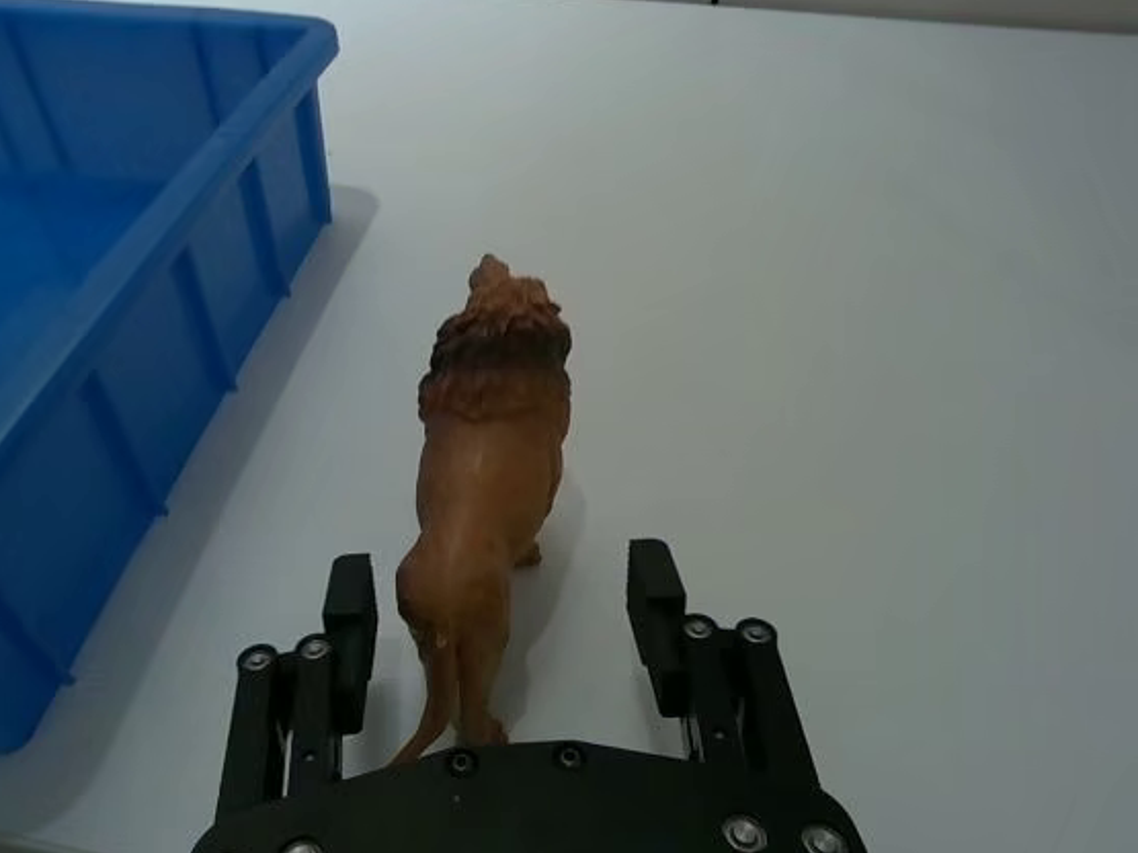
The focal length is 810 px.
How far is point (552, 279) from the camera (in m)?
0.289
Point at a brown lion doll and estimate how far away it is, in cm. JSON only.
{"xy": [482, 433], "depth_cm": 16.5}
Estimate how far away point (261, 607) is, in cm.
19.6
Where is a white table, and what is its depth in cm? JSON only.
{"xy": [892, 288], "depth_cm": 28.5}
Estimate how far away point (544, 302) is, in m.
0.171
